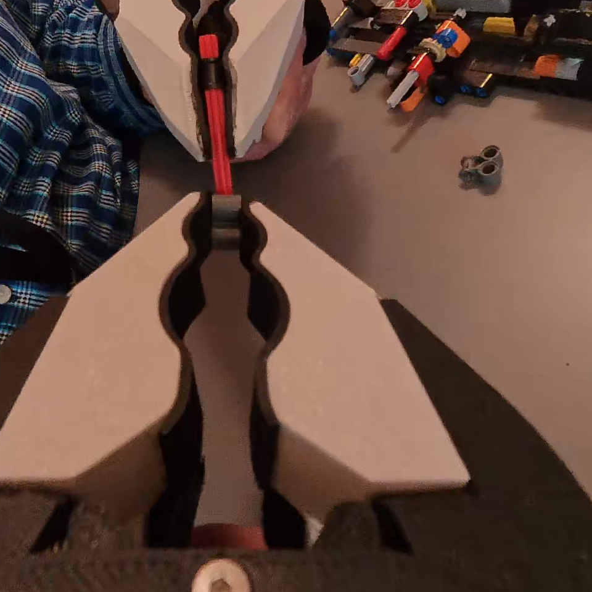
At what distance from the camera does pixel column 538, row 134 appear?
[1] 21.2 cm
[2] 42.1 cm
[1]
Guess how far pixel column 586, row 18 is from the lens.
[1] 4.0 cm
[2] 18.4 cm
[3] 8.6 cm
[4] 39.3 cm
[2]
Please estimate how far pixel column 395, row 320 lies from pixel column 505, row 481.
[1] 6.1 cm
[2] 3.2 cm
[2]
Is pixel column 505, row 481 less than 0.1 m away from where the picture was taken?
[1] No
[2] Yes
[2]
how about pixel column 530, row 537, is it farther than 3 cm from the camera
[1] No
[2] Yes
[2]
